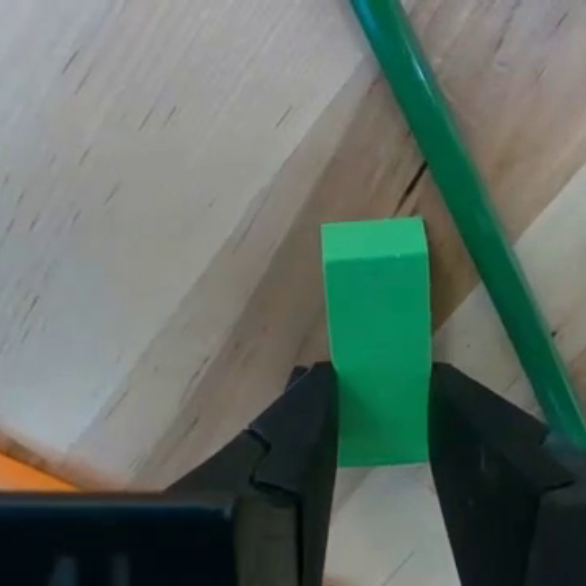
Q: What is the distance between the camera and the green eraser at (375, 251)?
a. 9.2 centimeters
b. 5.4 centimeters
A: a
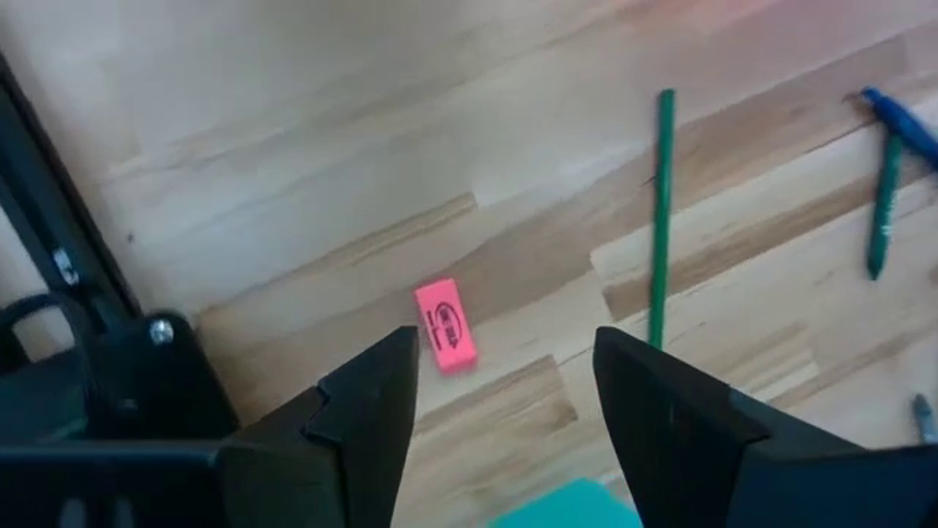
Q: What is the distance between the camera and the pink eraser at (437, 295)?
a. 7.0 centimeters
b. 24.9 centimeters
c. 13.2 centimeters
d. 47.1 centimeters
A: b
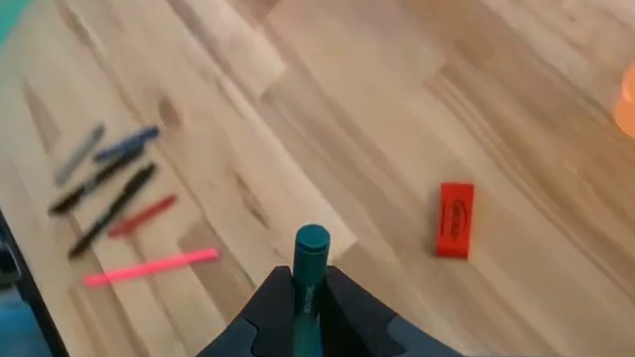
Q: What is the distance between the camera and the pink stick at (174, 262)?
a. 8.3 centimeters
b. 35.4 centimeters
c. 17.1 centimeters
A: b
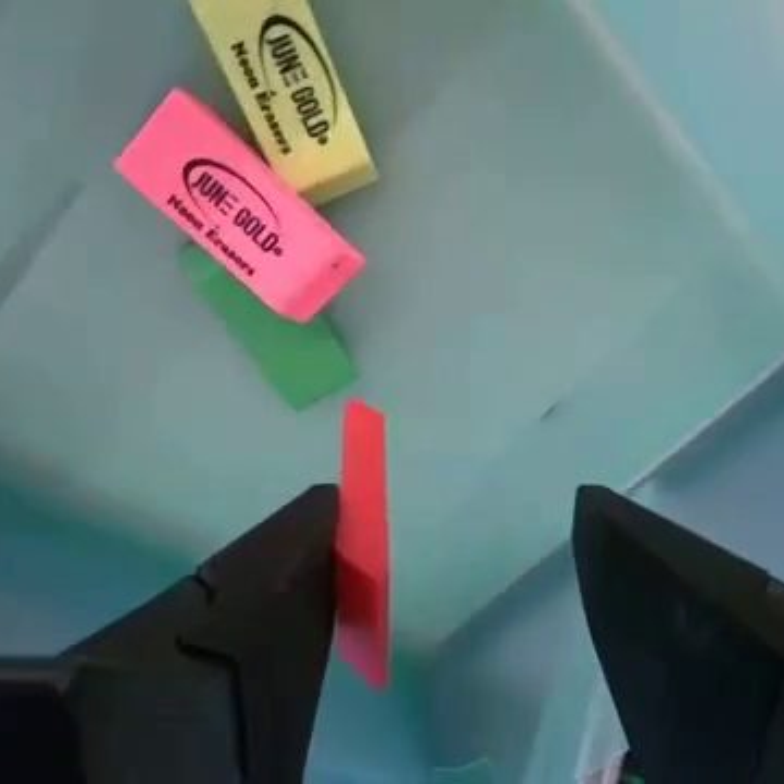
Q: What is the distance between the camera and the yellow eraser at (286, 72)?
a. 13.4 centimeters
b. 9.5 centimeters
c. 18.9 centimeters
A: a
